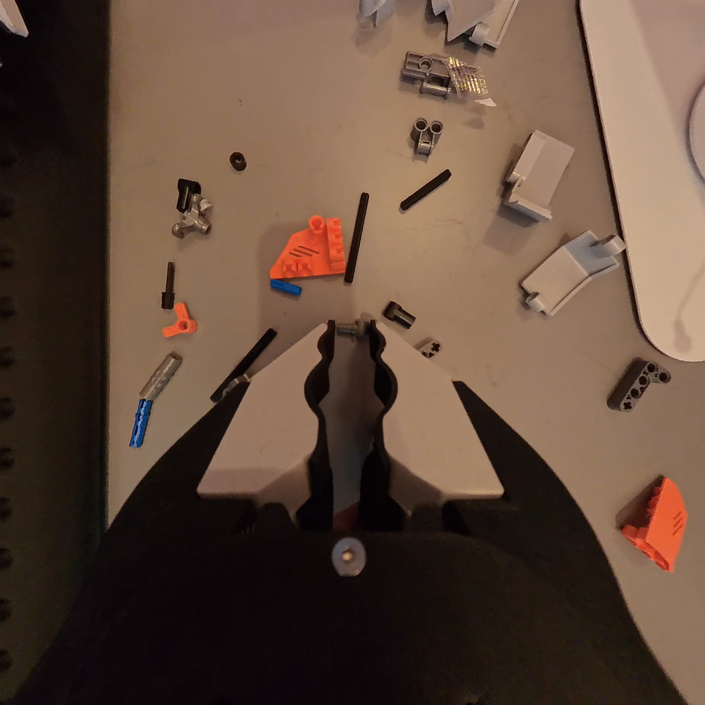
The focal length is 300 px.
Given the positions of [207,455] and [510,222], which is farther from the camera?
[510,222]

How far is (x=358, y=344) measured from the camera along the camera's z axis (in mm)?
157

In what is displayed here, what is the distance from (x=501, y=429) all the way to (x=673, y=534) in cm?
15.9

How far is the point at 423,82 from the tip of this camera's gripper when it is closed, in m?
0.130

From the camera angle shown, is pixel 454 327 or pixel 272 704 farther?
pixel 454 327

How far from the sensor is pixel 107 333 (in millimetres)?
150

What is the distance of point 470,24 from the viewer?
5.82 inches

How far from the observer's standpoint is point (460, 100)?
0.523 feet

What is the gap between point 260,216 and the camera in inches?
6.08

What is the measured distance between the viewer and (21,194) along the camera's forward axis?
0.422 feet

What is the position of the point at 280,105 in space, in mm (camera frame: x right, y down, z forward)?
(-38, -130, 155)

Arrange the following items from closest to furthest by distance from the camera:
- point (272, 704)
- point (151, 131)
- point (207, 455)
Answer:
point (272, 704)
point (207, 455)
point (151, 131)

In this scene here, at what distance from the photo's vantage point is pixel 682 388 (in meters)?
0.163

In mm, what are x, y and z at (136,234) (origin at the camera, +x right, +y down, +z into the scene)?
(-110, -60, 151)

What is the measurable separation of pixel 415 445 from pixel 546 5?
247 millimetres

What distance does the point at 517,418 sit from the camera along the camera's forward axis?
0.160 meters

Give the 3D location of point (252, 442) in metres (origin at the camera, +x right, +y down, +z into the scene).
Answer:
(-0.025, 0.022, 0.074)

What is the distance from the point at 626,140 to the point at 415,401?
0.645ft

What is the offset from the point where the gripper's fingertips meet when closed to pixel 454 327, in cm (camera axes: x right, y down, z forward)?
(5.4, 0.1, 0.6)

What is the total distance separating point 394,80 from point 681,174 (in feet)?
0.536

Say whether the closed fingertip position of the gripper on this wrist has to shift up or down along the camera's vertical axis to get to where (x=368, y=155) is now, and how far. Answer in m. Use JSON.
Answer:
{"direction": "up", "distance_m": 0.090}

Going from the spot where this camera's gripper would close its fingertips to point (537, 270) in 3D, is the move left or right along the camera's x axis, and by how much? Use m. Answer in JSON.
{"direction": "right", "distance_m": 0.097}

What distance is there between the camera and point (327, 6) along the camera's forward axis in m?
0.156

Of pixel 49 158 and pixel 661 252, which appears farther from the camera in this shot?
pixel 661 252

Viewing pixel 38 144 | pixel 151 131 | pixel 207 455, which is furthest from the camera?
pixel 151 131

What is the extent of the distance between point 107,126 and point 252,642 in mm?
219

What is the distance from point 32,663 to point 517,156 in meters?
0.325
